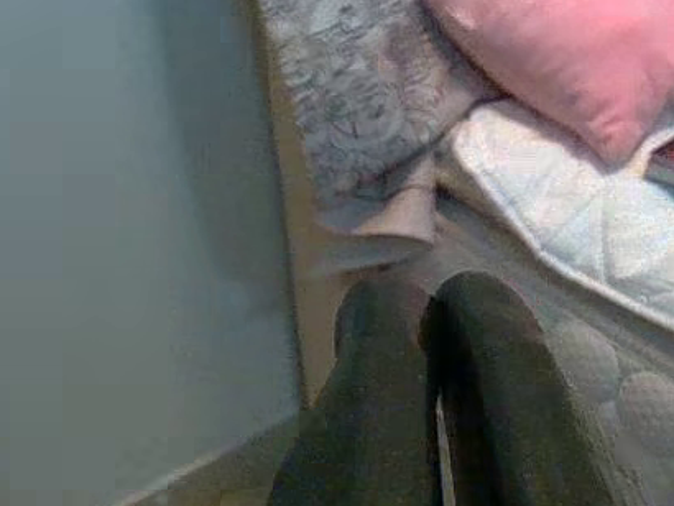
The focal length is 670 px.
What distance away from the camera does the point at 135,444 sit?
2.839 ft

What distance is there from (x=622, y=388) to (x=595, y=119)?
21.6cm

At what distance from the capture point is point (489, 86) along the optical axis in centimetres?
64.1

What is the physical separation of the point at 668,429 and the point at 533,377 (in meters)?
0.464

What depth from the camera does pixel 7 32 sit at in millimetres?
609

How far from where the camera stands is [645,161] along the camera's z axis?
53.1 cm

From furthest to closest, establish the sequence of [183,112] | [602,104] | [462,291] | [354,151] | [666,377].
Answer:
1. [183,112]
2. [354,151]
3. [602,104]
4. [666,377]
5. [462,291]

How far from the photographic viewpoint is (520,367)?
71mm

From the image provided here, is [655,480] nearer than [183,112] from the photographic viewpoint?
Yes

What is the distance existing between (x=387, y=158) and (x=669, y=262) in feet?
0.882

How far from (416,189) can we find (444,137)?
57mm

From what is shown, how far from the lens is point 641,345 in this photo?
46.9 cm

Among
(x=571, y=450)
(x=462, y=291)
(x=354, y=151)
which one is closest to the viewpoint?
(x=571, y=450)

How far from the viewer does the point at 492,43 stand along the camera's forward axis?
1.928 feet

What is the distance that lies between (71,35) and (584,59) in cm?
45.9

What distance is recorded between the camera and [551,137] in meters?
0.575

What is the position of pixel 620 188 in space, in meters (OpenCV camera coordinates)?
(0.226, -0.052, 0.519)

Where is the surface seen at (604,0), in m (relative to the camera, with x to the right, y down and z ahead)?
(0.226, -0.213, 0.549)

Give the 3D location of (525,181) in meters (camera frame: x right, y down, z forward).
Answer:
(0.159, -0.060, 0.554)

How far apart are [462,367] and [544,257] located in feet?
1.537

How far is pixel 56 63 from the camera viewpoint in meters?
0.638

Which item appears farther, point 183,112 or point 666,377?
point 183,112
